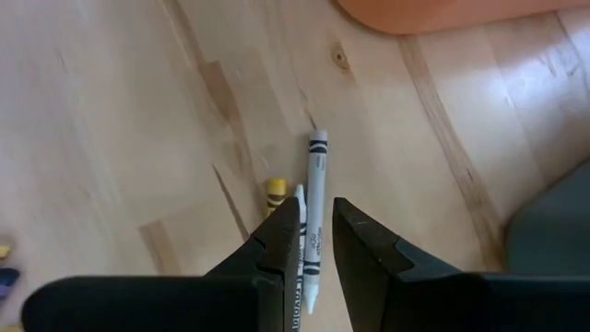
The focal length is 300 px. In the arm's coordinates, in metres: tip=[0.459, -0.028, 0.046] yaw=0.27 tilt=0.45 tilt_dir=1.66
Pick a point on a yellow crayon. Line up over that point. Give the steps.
Yellow crayon: at (277, 183)
Going straight down, the gripper lands at: (307, 209)
Gap right in the image ≈ -0.015 m
Gap up in the image ≈ 0.013 m
Image right, in the arm's axes = (cos(yaw), sin(yaw)) = (cos(0.27), sin(0.27)) = (0.964, 0.267)
Image up, in the arm's axes = (-sin(yaw), cos(yaw)) = (-0.267, 0.964)
Move = gap right × image right + gap up × image up = -0.015 × (0.964, 0.267) + 0.013 × (-0.267, 0.964) = (-0.018, 0.009) m
Goal = tip + move = (0.459, -0.028) + (-0.018, 0.009) = (0.441, -0.019) m
Length of the move = √((-0.018)² + 0.009²) = 0.02012 m
Lined up already (within 0.02 m)? 0.02012 ≥ 0.02, so no
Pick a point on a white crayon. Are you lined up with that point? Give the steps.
White crayon: at (318, 138)
Going straight down, the gripper lands at: (307, 209)
Gap right in the image ≈ 0.005 m
Gap up in the image ≈ 0.035 m
Image right, in the arm's axes = (cos(yaw), sin(yaw)) = (cos(0.27), sin(0.27)) = (0.964, 0.267)
Image up, in the arm's axes = (-sin(yaw), cos(yaw)) = (-0.267, 0.964)
Move = gap right × image right + gap up × image up = 0.005 × (0.964, 0.267) + 0.035 × (-0.267, 0.964) = (-0.005, 0.035) m
Goal = tip + move = (0.459, -0.028) + (-0.005, 0.035) = (0.454, 0.007) m
Length of the move = √((-0.005)² + 0.035²) = 0.035 m
Lined up (within 0.02 m)? 0.035 ≥ 0.02, so no
